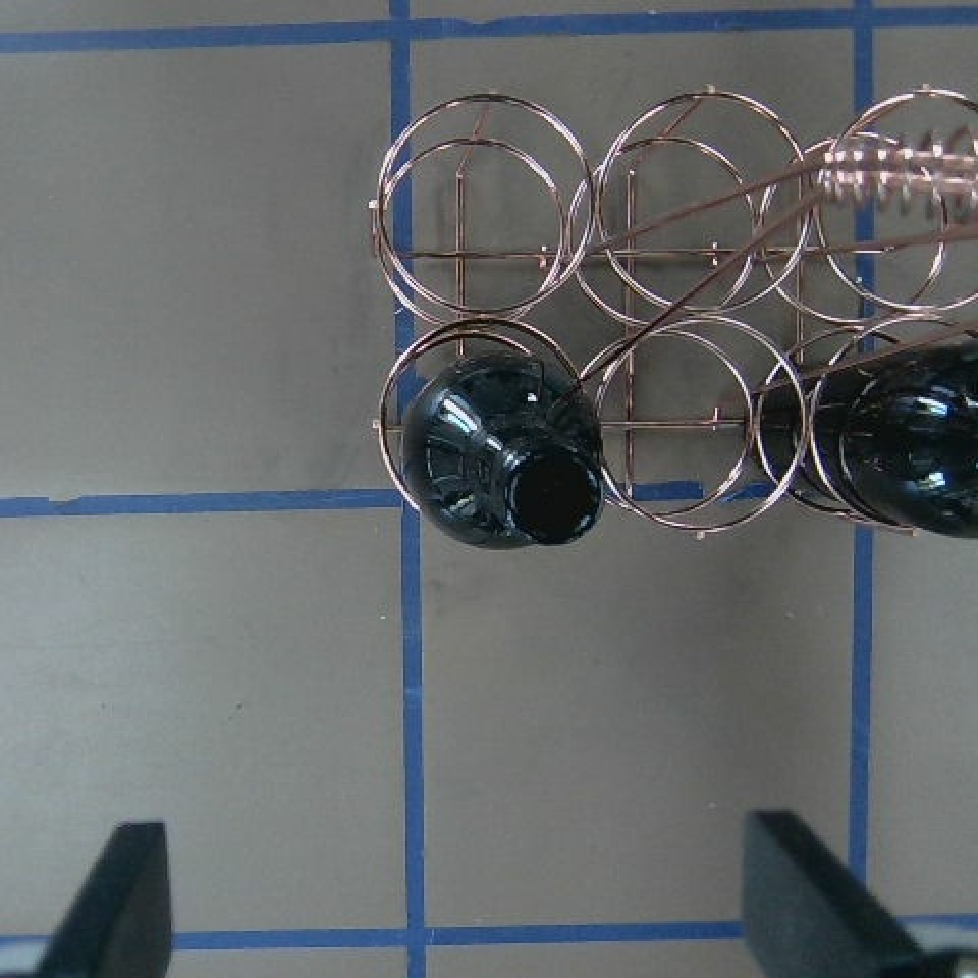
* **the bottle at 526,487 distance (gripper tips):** 10 centimeters
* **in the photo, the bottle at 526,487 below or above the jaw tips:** above
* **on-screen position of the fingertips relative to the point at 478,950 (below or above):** above
